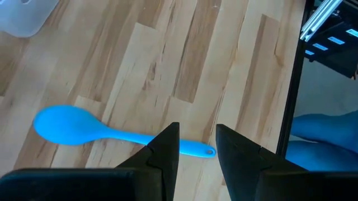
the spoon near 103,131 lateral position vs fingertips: 4.9 in to the left.
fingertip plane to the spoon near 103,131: 5.5 in.
